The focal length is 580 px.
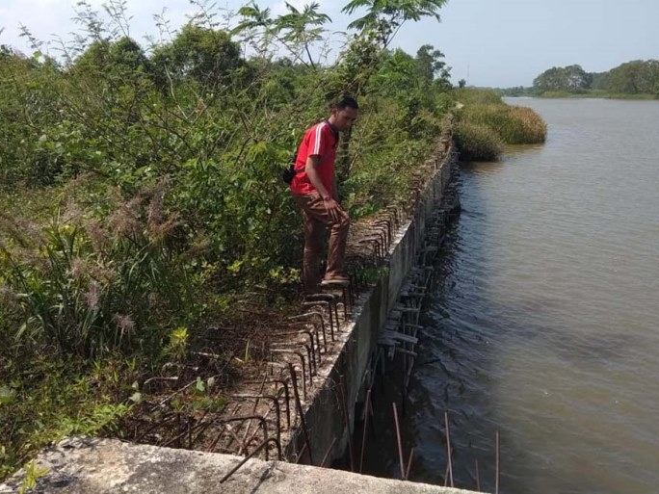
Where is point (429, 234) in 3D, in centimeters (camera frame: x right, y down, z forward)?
(186, -23, 1084)

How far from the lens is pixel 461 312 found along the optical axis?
28.5 ft

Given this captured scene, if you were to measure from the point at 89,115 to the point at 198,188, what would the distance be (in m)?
1.26

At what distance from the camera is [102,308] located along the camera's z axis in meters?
3.53

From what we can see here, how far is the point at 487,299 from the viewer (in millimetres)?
9148

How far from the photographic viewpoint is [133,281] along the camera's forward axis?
12.1 ft

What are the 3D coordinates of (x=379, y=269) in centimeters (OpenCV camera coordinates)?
(48, 21, 558)

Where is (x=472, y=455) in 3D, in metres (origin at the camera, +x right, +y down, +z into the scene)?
(1.33, 1.94, 5.39)

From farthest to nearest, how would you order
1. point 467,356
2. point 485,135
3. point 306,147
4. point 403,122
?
point 485,135 → point 403,122 → point 467,356 → point 306,147

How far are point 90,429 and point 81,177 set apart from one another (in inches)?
85.6

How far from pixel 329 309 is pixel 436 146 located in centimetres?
1215

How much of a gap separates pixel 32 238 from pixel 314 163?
2057 mm

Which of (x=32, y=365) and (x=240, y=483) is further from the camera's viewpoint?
(x=32, y=365)

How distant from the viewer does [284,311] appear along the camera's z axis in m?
4.74

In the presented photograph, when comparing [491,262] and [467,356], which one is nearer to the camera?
[467,356]

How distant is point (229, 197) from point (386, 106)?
8944 millimetres

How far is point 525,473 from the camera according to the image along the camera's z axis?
17.0ft

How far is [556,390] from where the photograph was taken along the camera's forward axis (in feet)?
21.2

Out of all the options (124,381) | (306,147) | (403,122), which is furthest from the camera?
(403,122)

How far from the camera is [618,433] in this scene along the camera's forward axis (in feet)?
18.7

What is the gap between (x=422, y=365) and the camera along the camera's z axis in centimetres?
711

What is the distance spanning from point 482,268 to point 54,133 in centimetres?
792
